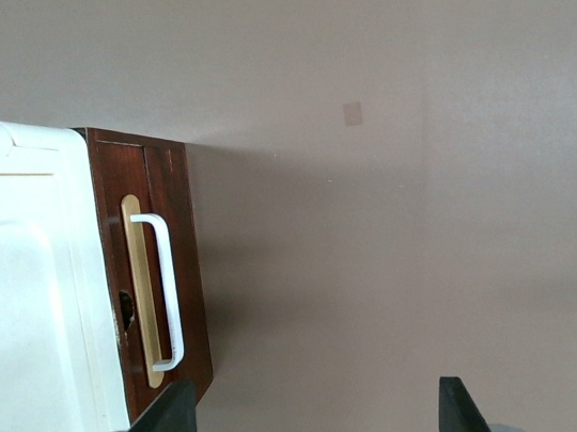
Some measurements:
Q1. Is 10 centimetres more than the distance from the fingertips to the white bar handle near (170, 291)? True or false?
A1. False.

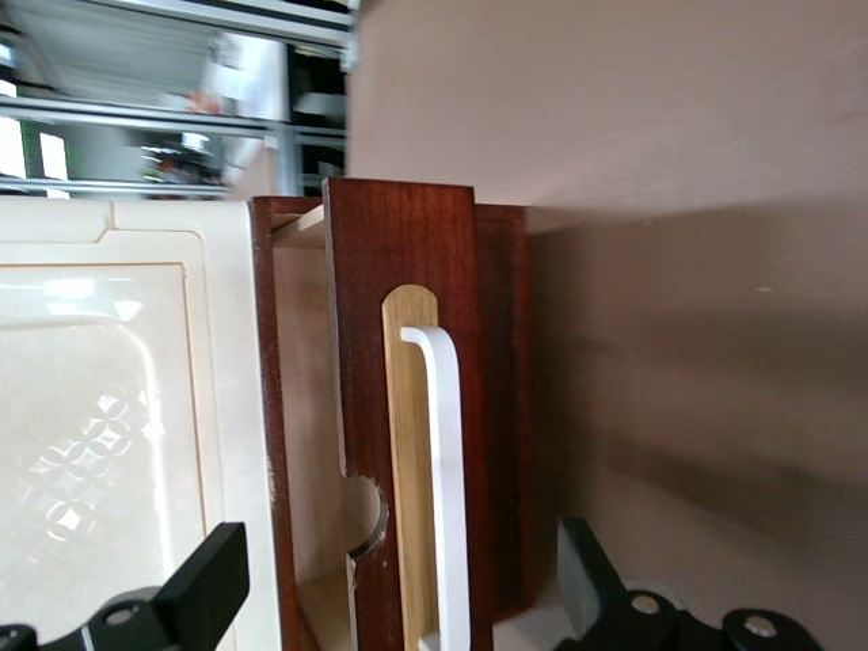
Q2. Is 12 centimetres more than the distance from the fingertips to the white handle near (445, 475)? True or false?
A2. True.

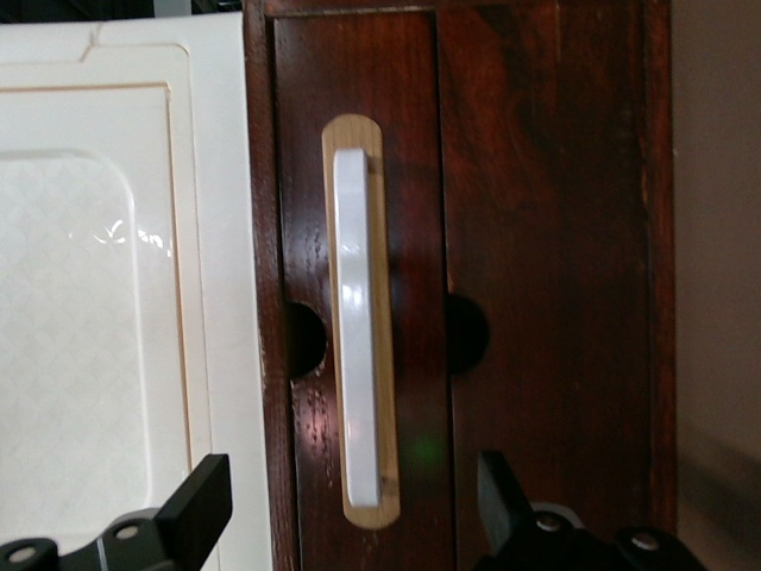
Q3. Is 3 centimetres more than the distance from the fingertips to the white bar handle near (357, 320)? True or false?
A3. False.

